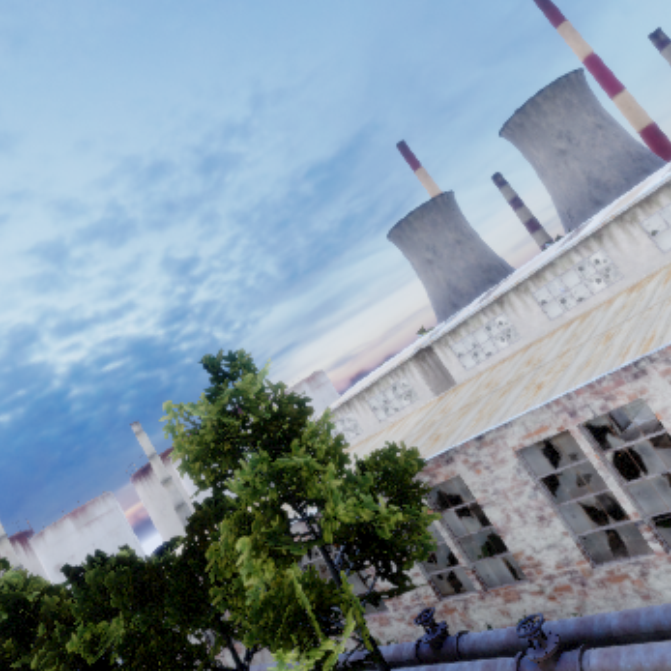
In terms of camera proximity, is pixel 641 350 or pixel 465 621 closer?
pixel 641 350

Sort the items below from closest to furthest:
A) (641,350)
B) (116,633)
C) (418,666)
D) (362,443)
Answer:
(641,350) → (418,666) → (116,633) → (362,443)

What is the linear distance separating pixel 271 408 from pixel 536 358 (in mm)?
8422

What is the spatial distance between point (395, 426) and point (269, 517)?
13.0 metres

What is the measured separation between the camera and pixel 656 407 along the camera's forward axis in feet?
41.0

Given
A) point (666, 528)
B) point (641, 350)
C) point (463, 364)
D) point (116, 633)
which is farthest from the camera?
point (463, 364)

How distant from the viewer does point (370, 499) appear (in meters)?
13.8

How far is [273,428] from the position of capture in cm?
1398

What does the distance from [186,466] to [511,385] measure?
915cm

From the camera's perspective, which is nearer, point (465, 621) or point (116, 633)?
point (465, 621)

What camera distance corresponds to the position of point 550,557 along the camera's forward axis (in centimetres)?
1582

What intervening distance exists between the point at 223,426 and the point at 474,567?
333 inches

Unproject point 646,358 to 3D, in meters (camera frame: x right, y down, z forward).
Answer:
(6.16, 0.41, 12.23)

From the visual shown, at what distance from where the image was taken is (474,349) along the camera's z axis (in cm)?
4313

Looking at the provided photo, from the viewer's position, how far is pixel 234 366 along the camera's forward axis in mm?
14526

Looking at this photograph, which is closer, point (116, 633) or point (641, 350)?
point (641, 350)

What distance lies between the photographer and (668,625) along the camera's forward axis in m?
11.5

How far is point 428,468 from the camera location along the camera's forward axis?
17.6 metres

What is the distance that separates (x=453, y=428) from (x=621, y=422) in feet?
42.2

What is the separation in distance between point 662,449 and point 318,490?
577 inches

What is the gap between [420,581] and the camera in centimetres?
1965

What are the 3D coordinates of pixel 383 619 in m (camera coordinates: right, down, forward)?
(1.64, 9.26, 21.71)

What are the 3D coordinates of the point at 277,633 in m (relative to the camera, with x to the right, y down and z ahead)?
(-1.07, 5.52, 12.43)
